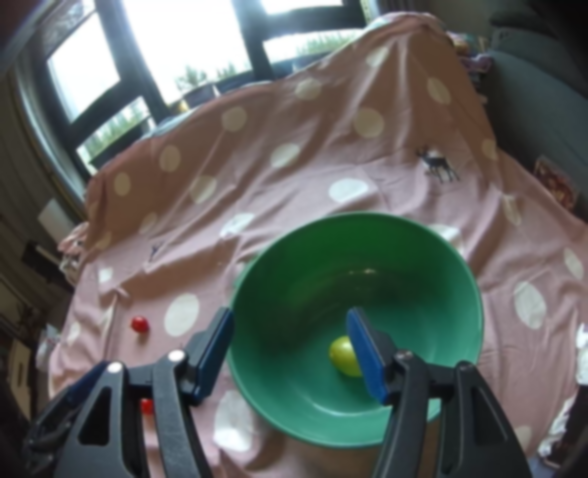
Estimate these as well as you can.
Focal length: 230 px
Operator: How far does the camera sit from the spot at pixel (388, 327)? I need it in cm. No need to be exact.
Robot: About 21 centimeters
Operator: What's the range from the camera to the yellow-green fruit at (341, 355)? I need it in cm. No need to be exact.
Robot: About 18 centimeters
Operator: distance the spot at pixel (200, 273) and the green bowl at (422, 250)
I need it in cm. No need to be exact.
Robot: About 30 centimeters
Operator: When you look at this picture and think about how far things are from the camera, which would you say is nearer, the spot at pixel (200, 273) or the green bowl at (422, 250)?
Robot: The green bowl at (422, 250)
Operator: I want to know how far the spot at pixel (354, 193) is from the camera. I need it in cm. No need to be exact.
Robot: About 36 centimeters
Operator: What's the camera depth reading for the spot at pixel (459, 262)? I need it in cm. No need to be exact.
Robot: About 15 centimeters
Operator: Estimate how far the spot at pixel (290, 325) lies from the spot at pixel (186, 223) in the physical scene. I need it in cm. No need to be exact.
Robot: About 34 centimeters
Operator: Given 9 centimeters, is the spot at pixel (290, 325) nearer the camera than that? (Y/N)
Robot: N
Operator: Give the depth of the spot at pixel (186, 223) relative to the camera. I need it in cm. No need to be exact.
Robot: About 45 centimeters
